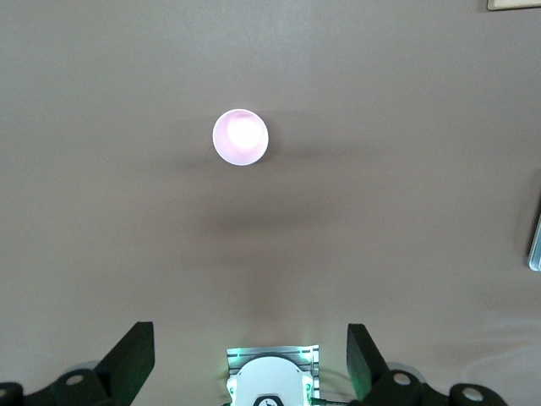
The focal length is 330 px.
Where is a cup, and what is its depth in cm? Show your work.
Position in the image: (241, 137)
Endpoints: (240, 109), (240, 165)
Span in pixels = 165 − 109 = 56 px
True span ≈ 8.3 cm
Depth = focal length × true span / span in pixels = 330 × 8.3 / 56 = 48.9 cm
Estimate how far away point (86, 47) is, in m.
0.475
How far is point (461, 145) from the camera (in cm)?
53.8
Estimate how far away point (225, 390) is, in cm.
74.3
